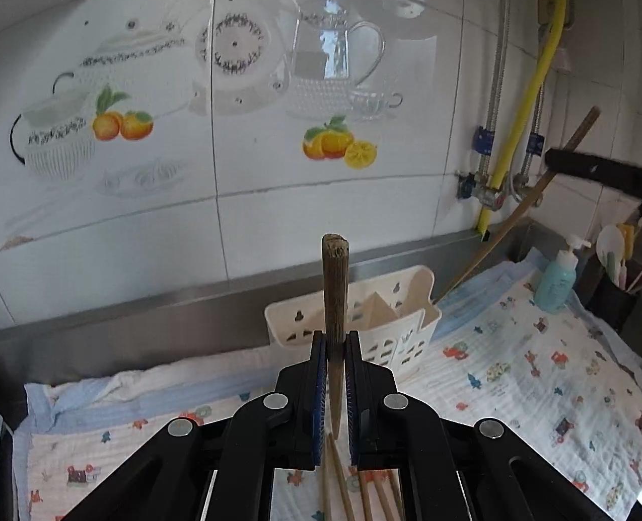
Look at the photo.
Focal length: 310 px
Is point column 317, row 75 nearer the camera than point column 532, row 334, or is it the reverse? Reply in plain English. For point column 317, row 75 versus point column 532, row 334, closer to the camera is point column 317, row 75.
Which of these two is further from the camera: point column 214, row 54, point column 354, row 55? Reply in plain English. Between point column 214, row 54 and point column 354, row 55, the object deeper in the scene is point column 354, row 55.
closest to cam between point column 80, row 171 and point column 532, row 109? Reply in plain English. From the camera's viewpoint, the closer of point column 80, row 171 and point column 532, row 109 is point column 80, row 171.
